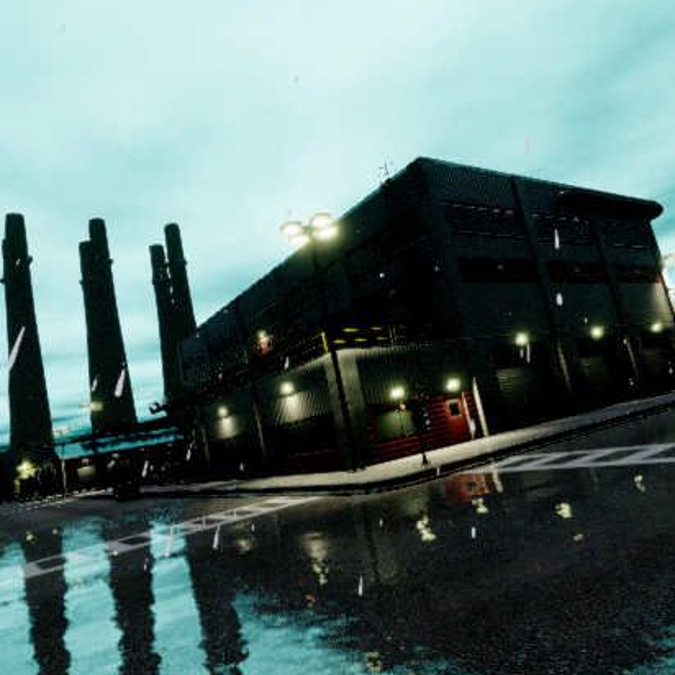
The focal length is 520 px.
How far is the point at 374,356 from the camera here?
23.1 m

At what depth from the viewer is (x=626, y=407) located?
28.4 m

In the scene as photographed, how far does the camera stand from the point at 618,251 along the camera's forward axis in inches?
1527

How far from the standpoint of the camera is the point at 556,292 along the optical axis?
1289 inches

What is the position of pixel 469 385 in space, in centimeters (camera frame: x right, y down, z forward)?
(645, 243, 2613)

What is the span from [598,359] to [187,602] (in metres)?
32.9

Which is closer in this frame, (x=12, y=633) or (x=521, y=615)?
(x=521, y=615)

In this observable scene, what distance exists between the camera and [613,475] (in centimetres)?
1075

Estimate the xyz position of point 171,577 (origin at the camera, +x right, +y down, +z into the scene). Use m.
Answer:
(-2.87, 4.14, 8.87)

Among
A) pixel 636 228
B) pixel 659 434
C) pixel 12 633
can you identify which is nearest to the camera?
pixel 12 633

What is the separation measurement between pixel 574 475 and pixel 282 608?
26.1 ft

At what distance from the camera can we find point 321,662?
14.8 feet

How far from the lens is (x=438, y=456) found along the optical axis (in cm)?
1998

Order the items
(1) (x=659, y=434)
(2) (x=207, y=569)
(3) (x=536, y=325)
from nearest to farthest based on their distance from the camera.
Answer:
(2) (x=207, y=569)
(1) (x=659, y=434)
(3) (x=536, y=325)

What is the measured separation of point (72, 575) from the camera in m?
10.7

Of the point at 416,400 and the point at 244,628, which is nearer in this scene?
the point at 244,628

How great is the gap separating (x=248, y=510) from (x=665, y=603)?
13582mm

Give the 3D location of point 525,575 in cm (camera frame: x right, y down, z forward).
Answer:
(203, 260, 578)

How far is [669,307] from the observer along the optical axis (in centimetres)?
4113

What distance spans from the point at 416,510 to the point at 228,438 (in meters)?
22.1

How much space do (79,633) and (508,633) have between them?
212 inches

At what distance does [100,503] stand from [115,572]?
30617mm

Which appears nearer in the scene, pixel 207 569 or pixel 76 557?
pixel 207 569
